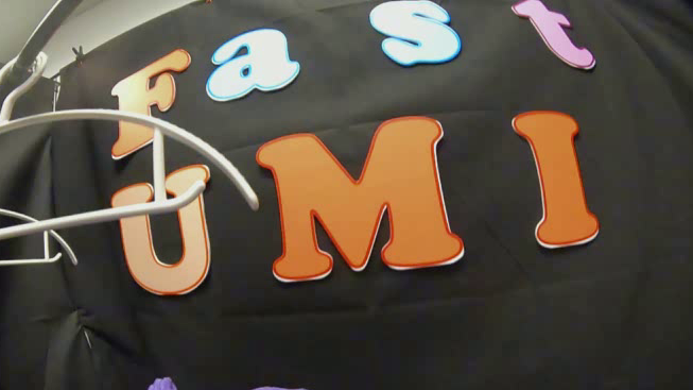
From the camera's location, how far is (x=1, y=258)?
22.34 inches

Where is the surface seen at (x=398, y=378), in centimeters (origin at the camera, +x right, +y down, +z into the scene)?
(11.7, 39.3, 56.8)

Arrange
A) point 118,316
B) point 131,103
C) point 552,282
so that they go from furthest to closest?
point 131,103
point 118,316
point 552,282

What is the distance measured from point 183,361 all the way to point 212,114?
0.68 metres

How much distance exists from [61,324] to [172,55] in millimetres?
944

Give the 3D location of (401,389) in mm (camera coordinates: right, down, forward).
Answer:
(126, 419, 562)

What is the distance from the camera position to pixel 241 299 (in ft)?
2.13

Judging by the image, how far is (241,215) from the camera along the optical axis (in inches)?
27.03

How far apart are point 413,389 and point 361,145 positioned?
0.56 m

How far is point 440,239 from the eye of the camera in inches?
24.41

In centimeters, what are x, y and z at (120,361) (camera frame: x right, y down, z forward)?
(-60.8, 49.8, 67.0)

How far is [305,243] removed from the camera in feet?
2.13

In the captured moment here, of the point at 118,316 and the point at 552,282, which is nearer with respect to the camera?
the point at 552,282

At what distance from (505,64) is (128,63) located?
3.468 ft

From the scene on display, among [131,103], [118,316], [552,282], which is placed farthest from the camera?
[131,103]

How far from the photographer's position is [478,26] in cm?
71.9

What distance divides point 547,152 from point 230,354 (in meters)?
0.84

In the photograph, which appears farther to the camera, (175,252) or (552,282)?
(175,252)

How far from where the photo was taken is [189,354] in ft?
2.11

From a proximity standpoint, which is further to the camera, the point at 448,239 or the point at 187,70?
the point at 187,70

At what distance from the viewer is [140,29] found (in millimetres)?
888

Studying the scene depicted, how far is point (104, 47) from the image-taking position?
35.74 inches

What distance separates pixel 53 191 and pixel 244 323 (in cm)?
84.8
